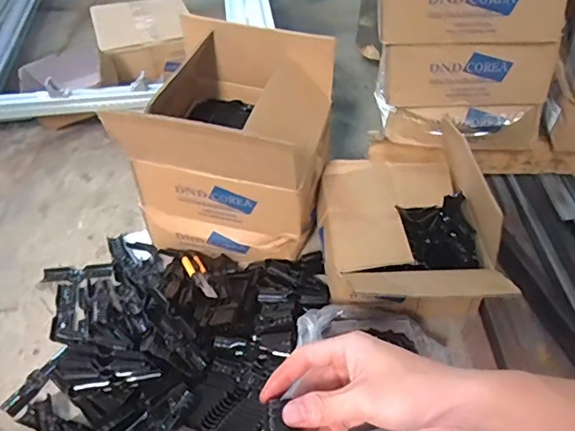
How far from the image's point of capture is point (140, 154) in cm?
87.7

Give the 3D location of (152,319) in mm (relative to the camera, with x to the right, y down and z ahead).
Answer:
(-232, 180, 928)

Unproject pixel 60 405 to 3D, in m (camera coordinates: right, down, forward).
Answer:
(-0.361, 0.305, 0.875)

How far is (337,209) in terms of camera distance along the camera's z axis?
1017mm

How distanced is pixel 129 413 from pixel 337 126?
901 mm

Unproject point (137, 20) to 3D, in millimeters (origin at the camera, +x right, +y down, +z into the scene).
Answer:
(-439, -582, 1585)

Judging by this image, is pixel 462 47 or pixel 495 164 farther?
pixel 495 164

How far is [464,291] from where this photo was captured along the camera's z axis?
29.93 inches

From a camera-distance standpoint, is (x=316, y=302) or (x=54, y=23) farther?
(x=54, y=23)

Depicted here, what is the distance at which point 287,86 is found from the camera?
98.8cm

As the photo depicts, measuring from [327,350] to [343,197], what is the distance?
654mm

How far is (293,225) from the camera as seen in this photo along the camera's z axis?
0.938 metres

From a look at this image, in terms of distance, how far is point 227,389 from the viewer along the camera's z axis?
0.853m

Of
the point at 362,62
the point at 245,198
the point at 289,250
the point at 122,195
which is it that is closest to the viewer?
the point at 245,198

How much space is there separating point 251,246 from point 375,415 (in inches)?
26.44

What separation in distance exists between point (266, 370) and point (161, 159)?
0.390 meters

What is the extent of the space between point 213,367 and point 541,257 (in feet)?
2.194

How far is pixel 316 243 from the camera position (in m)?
1.057

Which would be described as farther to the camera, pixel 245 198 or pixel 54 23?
pixel 54 23

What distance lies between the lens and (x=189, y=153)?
33.18 inches

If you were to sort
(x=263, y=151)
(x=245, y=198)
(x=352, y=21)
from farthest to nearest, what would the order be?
(x=352, y=21)
(x=245, y=198)
(x=263, y=151)

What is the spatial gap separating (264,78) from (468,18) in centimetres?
39.6

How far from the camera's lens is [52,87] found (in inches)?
49.44
